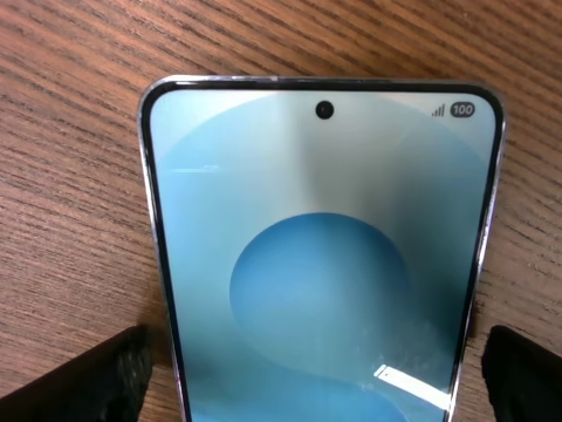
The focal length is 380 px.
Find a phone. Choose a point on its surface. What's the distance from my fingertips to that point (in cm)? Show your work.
Where the fingertips would meet: at (316, 346), depth ≈ 9.5 cm
Phone: at (321, 177), depth ≈ 7.9 cm
Ahead = object depth − fingertip depth = 7.9 − 9.5 = -1.6 cm
Right of the fingertips ≈ 0.1 cm
Down from the fingertips ≈ -4.1 cm
Straight-line distance = √(ahead² + right² + down²) = √((-1.6)² + 0.1² + (-4.1)²) = 4.4 cm
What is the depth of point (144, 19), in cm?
7.2
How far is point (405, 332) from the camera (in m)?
0.093
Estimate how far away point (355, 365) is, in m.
0.095
